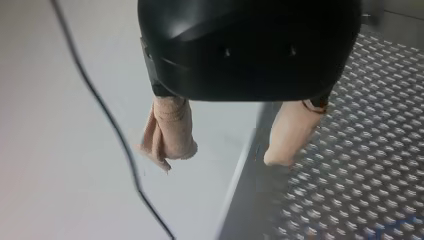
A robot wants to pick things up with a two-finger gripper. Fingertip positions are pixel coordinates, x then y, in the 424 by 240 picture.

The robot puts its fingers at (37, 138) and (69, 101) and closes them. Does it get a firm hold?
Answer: No

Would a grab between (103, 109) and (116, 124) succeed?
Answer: No

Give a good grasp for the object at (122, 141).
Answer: [[98, 122], [121, 111]]

